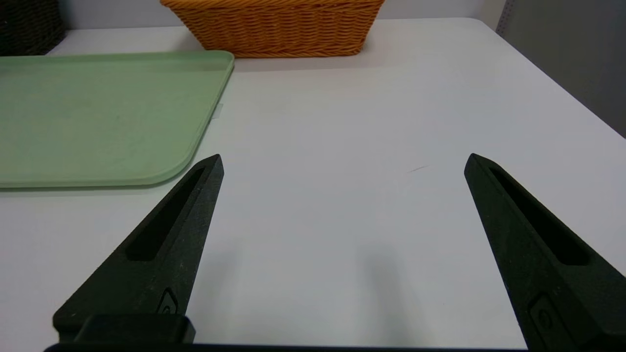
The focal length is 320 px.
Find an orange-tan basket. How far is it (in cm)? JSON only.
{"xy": [274, 29], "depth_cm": 41.6}
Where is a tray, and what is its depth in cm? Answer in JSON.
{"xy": [97, 113], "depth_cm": 34.9}
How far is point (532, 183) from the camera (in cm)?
25.3
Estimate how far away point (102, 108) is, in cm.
35.8
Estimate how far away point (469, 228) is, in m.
0.222
